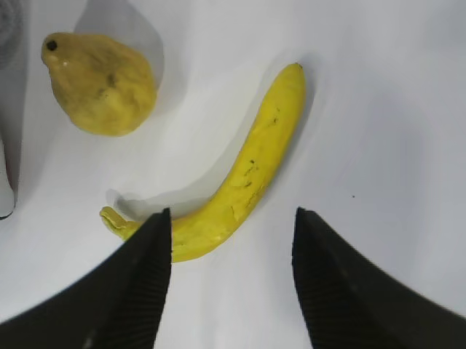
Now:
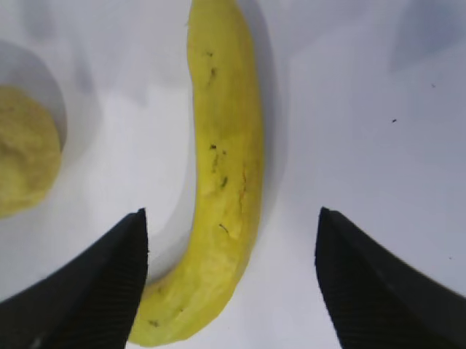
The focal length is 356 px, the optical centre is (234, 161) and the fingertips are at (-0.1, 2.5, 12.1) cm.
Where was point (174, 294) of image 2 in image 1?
[180, 233]
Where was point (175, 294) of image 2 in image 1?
[181, 234]
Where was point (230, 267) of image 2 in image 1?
[225, 234]
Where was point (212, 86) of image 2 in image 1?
[269, 128]
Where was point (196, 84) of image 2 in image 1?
[261, 122]
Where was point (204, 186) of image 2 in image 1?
[234, 180]
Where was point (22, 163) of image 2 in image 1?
[136, 111]
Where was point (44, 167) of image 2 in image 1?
[142, 116]
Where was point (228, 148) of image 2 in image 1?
[260, 167]
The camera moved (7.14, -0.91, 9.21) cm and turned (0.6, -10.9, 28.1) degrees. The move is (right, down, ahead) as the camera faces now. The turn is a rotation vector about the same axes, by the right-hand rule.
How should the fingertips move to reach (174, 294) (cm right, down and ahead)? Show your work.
Same point in image 1: (180, 233)
Lens distortion: small
Corrected for the turn = (180, 233) rotated by (-0.6, 10.9, -28.1) degrees = (287, 237)
Shift in x = 287 − 174 = 113 px
Pixels from centre = 287 − 234 = 53 px
Depth = (focal length × move right − pixels from centre × move ahead) / shift = (356 × 7.14 − 53 × 9.21) / 113 = (2541.84 − 488.13) / 113 = 2053.71 / 113 = 18.2 cm
Right of the camera = (x − centre x) × depth / focal length = (174 − 234) × 18.2 / 356 = -3.1 cm
Down from the camera = (y − centre y) × depth / focal length = (294 − 161) × 18.2 / 356 = 6.8 cm
Offset = (right, down, depth) − fingertips = (-3.1, 6.8, 18.2) − (-0.1, 2.5, 12.1) = (-3.0, 4.3, 6.1) cm
Between the fingers? no
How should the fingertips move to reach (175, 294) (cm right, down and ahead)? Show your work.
Same point in image 1: (181, 234)
Lens distortion: small
Corrected for the turn = (181, 234) rotated by (-0.6, 10.9, -28.1) degrees = (288, 238)
Shift in x = 288 − 175 = 113 px
Pixels from centre = 288 − 234 = 54 px
Depth = (focal length × move right − pixels from centre × move ahead) / shift = (356 × 7.14 − 54 × 9.21) / 113 = (2541.84 − 497.34) / 113 = 2044.5 / 113 = 18.1 cm
Right of the camera = (x − centre x) × depth / focal length = (175 − 234) × 18.1 / 356 = -3.0 cm
Down from the camera = (y − centre y) × depth / focal length = (294 − 161) × 18.1 / 356 = 6.8 cm
Offset = (right, down, depth) − fingertips = (-3.0, 6.8, 18.1) − (-0.1, 2.5, 12.1) = (-2.9, 4.3, 6.0) cm
Between the fingers? no
